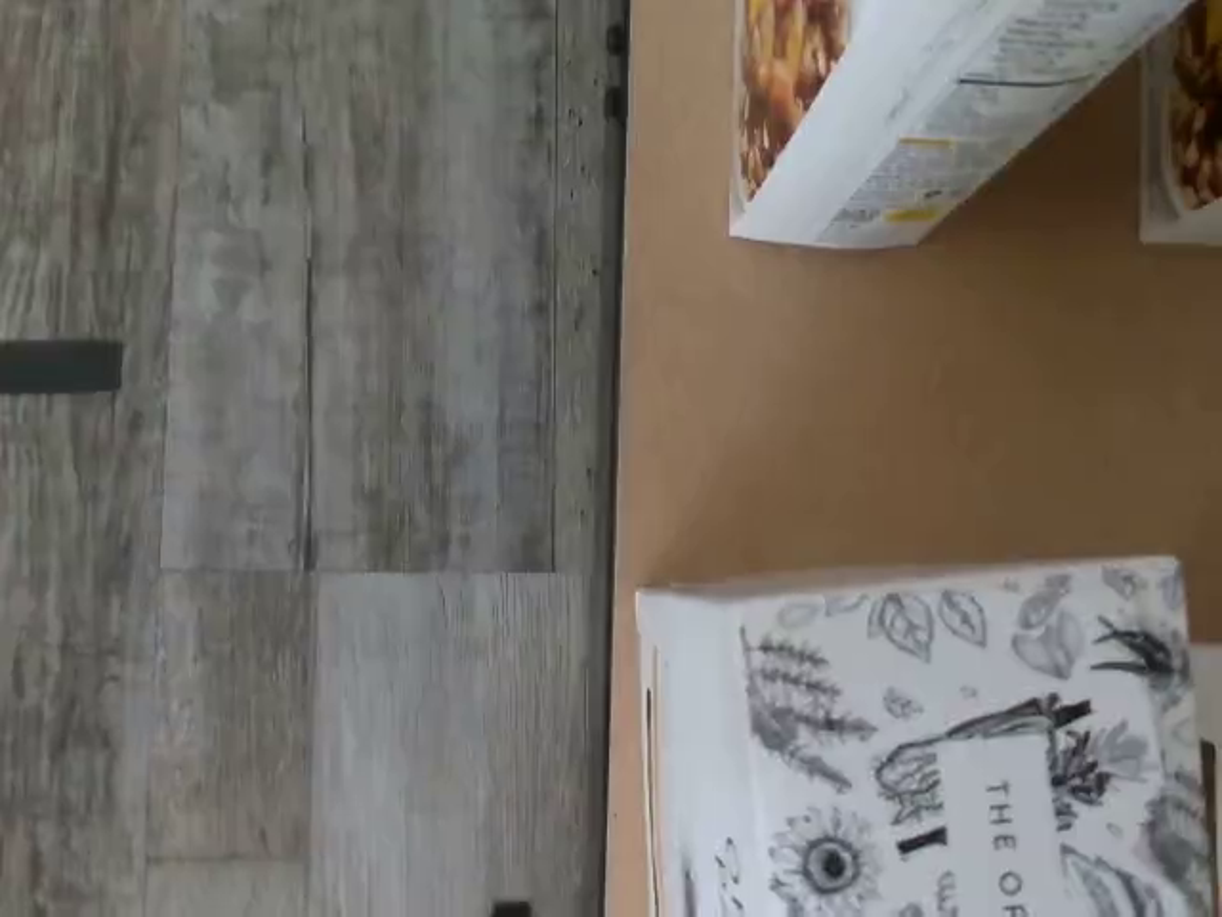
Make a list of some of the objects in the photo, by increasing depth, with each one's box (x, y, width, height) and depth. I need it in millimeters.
1. white food box: [638, 558, 576, 359], 154 mm
2. white food box: [729, 0, 459, 248], 254 mm
3. white food box: [1142, 0, 80, 245], 331 mm

